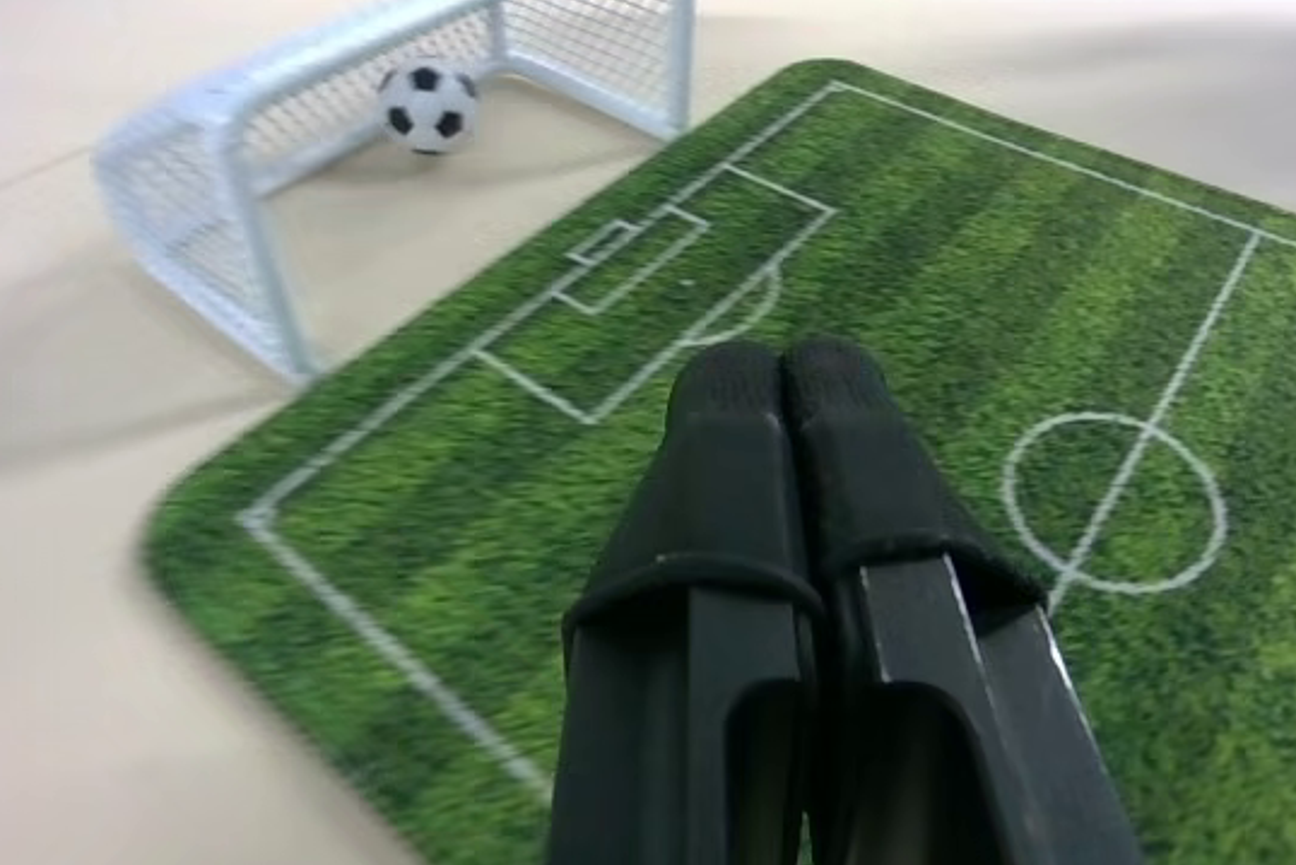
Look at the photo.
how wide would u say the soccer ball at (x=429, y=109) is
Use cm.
Something like 2.2cm.
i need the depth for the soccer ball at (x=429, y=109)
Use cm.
22.1cm, roughly.
